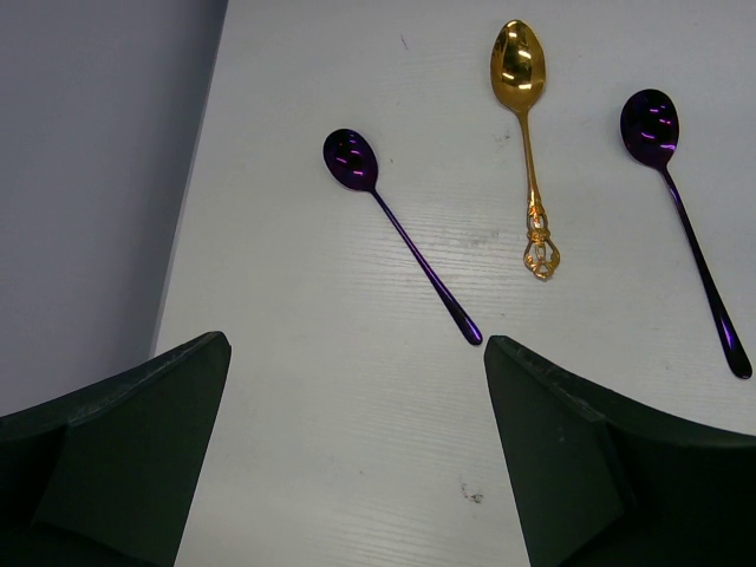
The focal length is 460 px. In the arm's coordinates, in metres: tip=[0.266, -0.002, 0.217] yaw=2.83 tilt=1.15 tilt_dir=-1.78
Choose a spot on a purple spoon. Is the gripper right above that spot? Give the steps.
Purple spoon: at (347, 152)
Where the gripper would land: (427, 382)
Gap right in the picture ~ -0.058 m
Gap up in the picture ~ 0.181 m
Picture right, in the arm's axes = (cos(yaw), sin(yaw)) = (cos(2.83), sin(2.83)) = (-0.952, 0.307)
Picture up, in the arm's axes = (-sin(yaw), cos(yaw)) = (-0.307, -0.952)
Move = gap right * picture right + gap up * picture up = -0.058 * (-0.952, 0.307) + 0.181 * (-0.307, -0.952) = (0.000, -0.190) m
Target = tip + move = (0.266, -0.002) + (0.000, -0.190) = (0.266, -0.192) m
Distance to move = sqrt(0.000**2 + (-0.190)**2) = 0.190 m
Lined up (within 0.02 m)? 0.190 >= 0.02, so no
